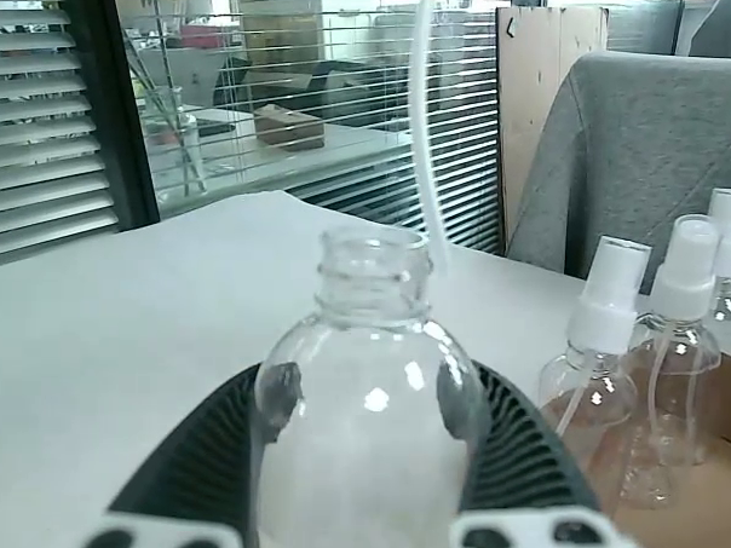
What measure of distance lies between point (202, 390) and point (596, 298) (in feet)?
0.861

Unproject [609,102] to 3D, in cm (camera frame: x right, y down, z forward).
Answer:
(20.6, -14.5, 45.9)

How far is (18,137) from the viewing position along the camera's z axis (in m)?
0.681

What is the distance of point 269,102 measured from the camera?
99.4cm

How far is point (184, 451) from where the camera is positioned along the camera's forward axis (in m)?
0.092

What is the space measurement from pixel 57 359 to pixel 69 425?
3.45 inches

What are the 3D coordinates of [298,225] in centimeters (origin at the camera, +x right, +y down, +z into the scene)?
(-8.0, -5.8, 65.6)

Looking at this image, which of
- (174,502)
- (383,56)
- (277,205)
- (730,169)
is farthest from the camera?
(383,56)

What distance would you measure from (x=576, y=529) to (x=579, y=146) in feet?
1.557

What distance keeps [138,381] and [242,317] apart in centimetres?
9.9

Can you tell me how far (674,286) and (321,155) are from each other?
91.8cm

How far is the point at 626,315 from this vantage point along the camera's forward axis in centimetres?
19.8

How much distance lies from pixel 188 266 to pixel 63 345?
0.495 feet

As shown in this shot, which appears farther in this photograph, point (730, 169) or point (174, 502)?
point (730, 169)

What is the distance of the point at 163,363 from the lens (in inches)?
15.57

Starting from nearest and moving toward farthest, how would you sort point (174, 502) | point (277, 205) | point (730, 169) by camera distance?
point (174, 502) < point (730, 169) < point (277, 205)

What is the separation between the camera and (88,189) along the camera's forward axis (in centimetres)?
74.3

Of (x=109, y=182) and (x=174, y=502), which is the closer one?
(x=174, y=502)

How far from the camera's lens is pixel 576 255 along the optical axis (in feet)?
1.725

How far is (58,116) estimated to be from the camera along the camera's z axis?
2.323 ft

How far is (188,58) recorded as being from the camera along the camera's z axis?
0.876 metres

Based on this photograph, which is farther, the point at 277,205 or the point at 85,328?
the point at 277,205

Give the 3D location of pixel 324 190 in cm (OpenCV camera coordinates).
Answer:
(-8.3, -17.1, 112.1)
